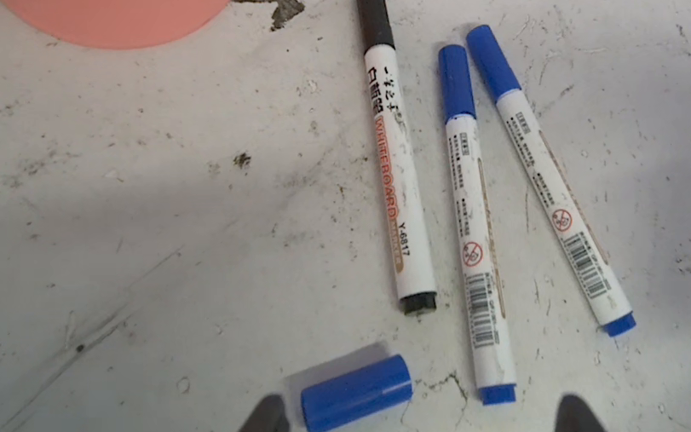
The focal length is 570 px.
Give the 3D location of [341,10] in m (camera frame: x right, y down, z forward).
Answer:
(-0.001, -0.088, 0.255)

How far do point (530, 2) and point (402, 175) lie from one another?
13.3cm

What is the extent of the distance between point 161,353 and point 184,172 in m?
0.057

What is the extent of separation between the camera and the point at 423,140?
24.3 centimetres

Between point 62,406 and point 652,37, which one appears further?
point 652,37

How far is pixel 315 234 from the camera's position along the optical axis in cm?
22.2

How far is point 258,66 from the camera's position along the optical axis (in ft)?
0.779

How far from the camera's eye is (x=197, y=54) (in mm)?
233

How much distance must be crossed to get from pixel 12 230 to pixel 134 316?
0.046 metres

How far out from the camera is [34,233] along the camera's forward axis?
204mm

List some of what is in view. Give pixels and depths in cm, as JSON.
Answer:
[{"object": "loose blue cap", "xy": [356, 393], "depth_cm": 19.8}]

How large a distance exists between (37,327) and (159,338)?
0.034 m

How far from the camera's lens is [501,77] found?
24.9 cm

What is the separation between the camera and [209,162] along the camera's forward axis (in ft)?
0.727

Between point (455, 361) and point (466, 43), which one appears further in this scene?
point (466, 43)

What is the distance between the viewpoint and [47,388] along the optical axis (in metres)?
0.193

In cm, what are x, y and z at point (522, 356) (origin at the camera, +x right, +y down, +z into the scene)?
(6.9, 4.8, 22.4)

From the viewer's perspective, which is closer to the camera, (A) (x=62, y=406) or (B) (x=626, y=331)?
(A) (x=62, y=406)
